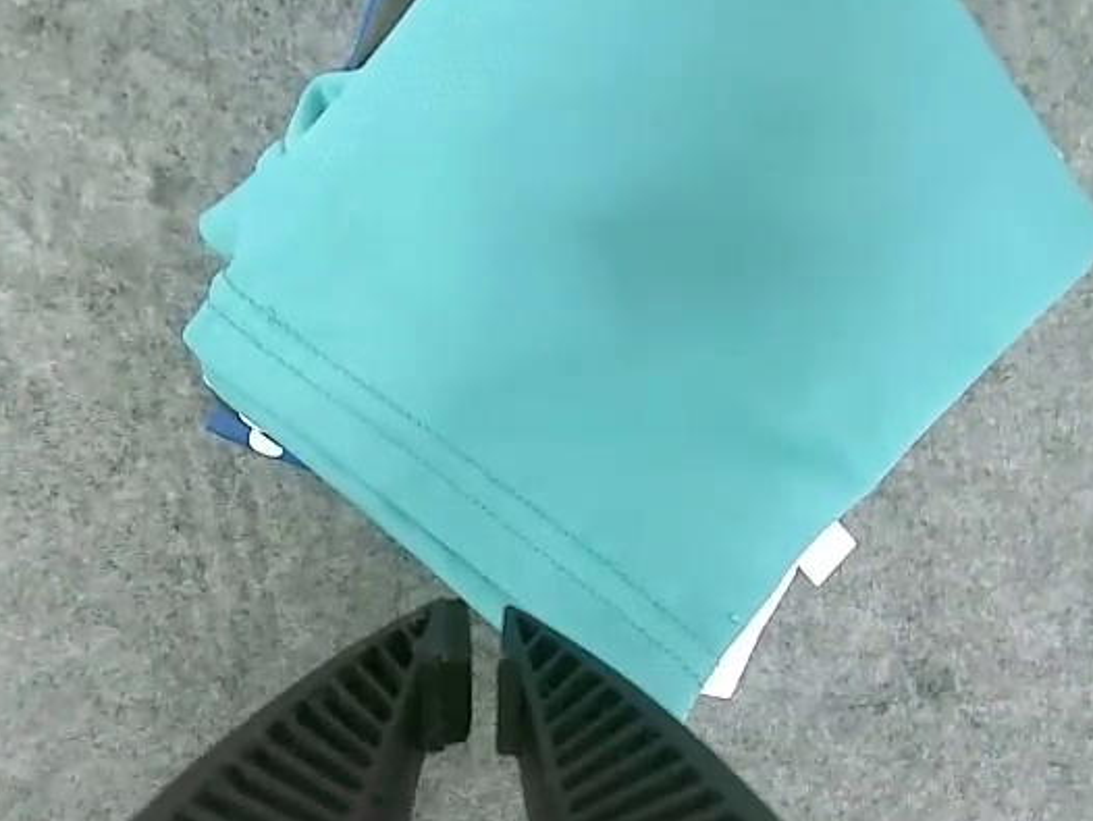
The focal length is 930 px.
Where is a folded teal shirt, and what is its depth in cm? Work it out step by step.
Location: (682, 271)
Edge pixels: (392, 29), (899, 459)
Size in the image = sqrt((899 - 392)**2 + (459 - 29)**2) = 665 px
True size ~ 14.1 cm
Depth = focal length * true size / size in the image = 930 * 14.1 / 665 = 19.7 cm
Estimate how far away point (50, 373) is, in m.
0.255
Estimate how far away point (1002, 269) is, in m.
0.207
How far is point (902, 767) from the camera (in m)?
0.305
